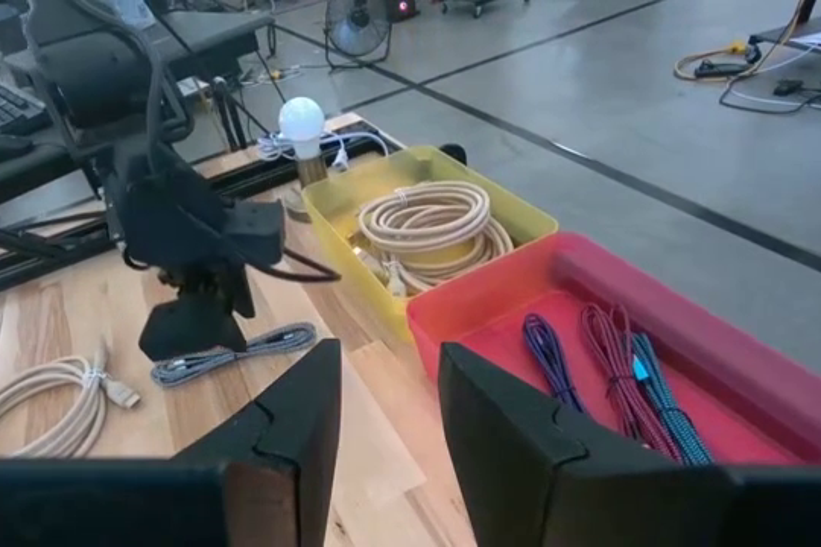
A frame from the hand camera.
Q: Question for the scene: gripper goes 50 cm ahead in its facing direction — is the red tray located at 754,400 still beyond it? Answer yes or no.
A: No
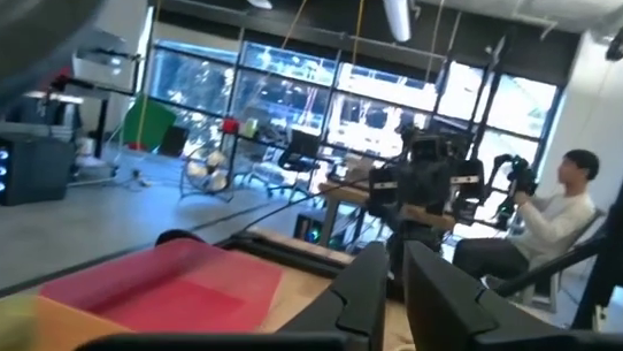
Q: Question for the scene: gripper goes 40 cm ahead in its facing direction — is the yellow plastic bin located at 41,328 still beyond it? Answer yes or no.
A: No
